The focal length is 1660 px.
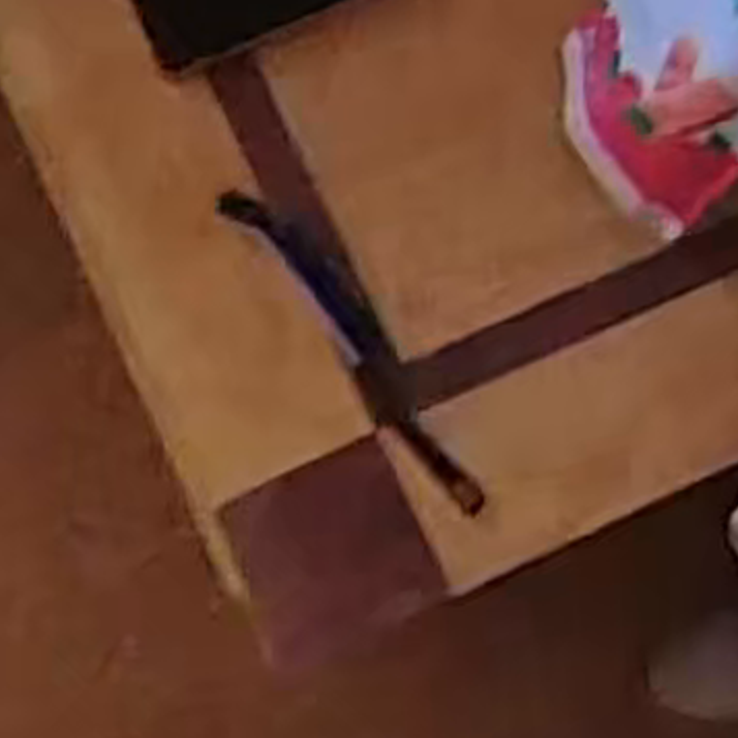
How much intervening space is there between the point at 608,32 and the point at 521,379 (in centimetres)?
20.3

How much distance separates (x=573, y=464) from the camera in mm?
927

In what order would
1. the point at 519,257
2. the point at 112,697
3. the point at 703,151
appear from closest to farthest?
the point at 703,151 < the point at 519,257 < the point at 112,697

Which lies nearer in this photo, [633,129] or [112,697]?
[633,129]

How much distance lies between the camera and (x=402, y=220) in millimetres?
968

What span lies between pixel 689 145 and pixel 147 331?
1.049ft

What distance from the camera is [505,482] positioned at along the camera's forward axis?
3.026ft

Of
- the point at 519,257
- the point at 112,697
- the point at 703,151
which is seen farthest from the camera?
the point at 112,697

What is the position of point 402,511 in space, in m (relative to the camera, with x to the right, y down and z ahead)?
(0.019, 0.080, 0.924)

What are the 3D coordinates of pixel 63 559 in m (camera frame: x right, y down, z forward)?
(-0.254, 0.158, 1.386)

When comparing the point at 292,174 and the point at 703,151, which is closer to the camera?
the point at 703,151

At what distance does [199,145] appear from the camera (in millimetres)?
963

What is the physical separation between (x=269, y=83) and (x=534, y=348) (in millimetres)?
230

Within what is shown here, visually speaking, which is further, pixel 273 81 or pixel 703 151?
pixel 273 81

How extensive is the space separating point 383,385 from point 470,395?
49mm

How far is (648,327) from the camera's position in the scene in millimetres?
945

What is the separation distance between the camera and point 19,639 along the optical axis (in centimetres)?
138.5

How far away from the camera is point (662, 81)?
34.16 inches

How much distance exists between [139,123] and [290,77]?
0.11 metres

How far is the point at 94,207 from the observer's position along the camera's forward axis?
0.94 meters

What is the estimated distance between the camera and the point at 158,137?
95.5cm

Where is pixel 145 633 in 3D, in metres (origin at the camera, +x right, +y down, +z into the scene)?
(-0.189, 0.225, 1.412)

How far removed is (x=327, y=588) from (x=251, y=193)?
23.2 cm
